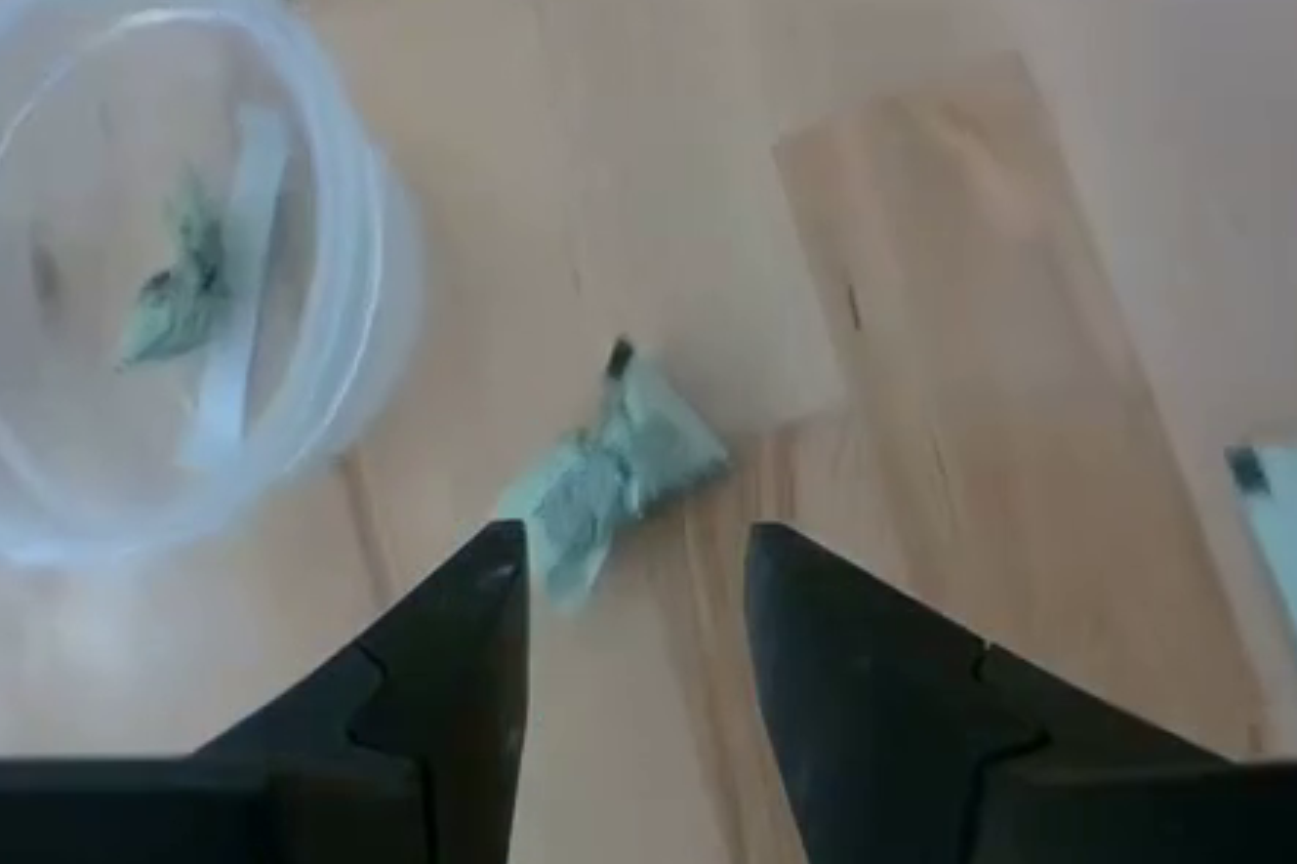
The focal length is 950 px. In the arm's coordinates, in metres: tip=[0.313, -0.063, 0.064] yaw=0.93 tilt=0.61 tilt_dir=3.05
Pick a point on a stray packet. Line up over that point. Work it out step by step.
Stray packet: pixel (645, 452)
Spot straight below the gripper: (732, 559)
Gap right in the image ≈ -0.014 m
Gap up in the image ≈ 0.019 m
Image right, in the arm's axes = (cos(yaw), sin(yaw)) = (cos(0.93), sin(0.93)) = (0.598, 0.802)
Image up, in the arm's axes = (-sin(yaw), cos(yaw)) = (-0.802, 0.598)
Move = gap right · image right + gap up · image up = -0.014 · (0.598, 0.802) + 0.019 · (-0.802, 0.598) = (-0.024, 0.000) m
Goal = tip + move = (0.313, -0.063) + (-0.024, 0.000) = (0.289, -0.063) m
Length of the move = √((-0.024)² + 0.000²) = 0.024 m
Lined up already (within 0.02 m)? 0.024 ≥ 0.02, so no
